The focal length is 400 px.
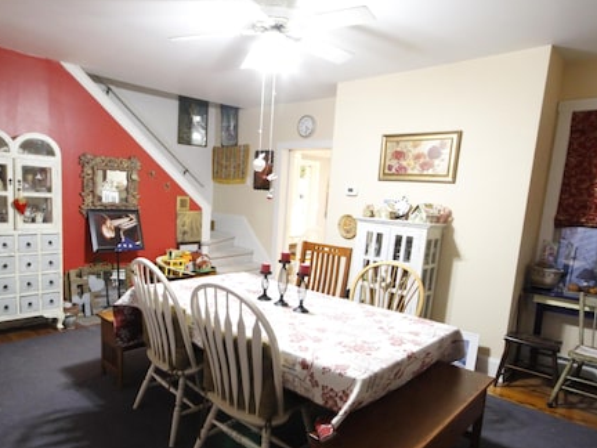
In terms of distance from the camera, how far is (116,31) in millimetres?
2817

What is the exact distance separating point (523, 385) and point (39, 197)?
4.23m

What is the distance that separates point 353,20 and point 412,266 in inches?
72.6

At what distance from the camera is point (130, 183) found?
13.6 feet

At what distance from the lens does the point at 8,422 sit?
1.97 metres

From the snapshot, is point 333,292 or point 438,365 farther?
point 333,292

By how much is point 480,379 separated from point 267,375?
114 centimetres

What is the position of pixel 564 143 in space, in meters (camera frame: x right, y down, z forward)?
(2.04, -0.62, 3.36)

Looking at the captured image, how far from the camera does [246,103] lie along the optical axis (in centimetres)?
520

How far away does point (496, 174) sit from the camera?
320 cm

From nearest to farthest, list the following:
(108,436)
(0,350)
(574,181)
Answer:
(108,436) < (0,350) < (574,181)

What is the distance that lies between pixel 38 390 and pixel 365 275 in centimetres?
230

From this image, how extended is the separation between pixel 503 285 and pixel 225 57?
285cm

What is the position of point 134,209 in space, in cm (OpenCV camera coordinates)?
(-180, -16, 418)

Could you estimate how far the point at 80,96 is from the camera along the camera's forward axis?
3.72 meters

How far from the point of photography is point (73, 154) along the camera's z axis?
372cm

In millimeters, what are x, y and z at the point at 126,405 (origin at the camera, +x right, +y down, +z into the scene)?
(-1046, 1104, 2251)

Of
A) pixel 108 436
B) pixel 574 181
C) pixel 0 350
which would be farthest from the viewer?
pixel 574 181

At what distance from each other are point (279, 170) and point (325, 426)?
4.12 metres

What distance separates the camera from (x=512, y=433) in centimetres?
244

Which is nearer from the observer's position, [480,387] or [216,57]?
[480,387]

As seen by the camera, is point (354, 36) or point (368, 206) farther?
point (368, 206)

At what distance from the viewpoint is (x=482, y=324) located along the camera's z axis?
3.29 m
